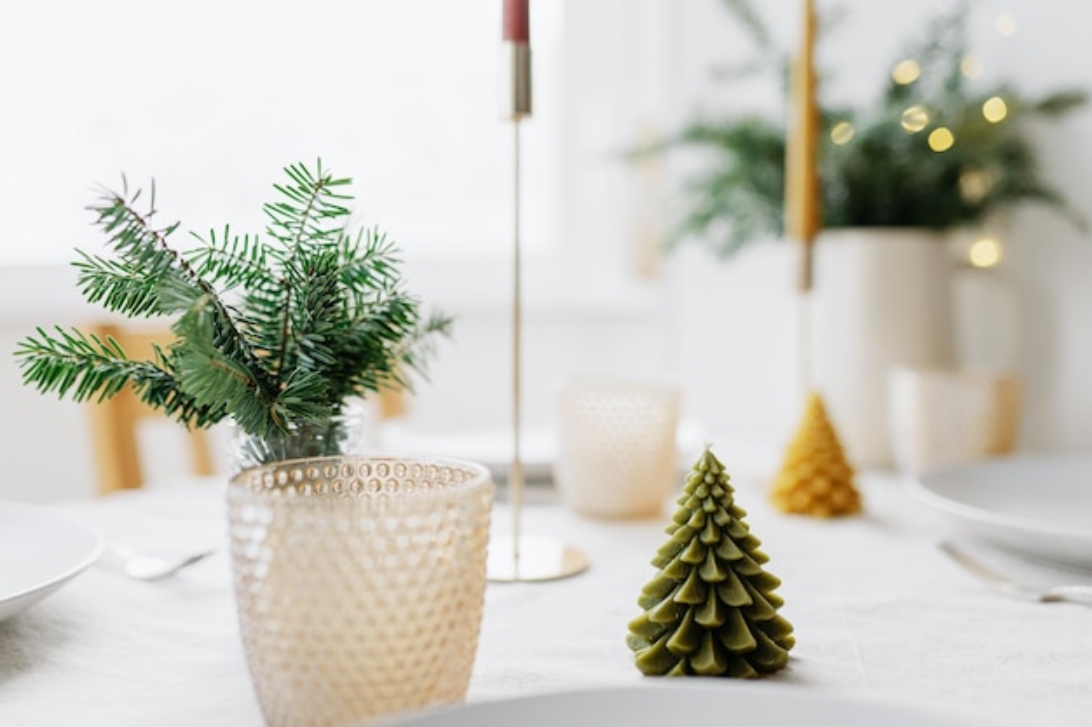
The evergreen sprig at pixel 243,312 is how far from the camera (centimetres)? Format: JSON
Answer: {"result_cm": 76.6}
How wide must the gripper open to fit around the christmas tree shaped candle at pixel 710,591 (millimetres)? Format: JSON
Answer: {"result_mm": 64}
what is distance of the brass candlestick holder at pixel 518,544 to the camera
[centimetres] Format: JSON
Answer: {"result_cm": 93.7}
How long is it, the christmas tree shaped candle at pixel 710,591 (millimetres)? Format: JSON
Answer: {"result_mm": 103}
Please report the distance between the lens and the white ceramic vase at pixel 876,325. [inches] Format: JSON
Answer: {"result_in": 47.9}
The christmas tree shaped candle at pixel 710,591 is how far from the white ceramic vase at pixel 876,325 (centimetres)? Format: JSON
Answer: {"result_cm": 52.0}
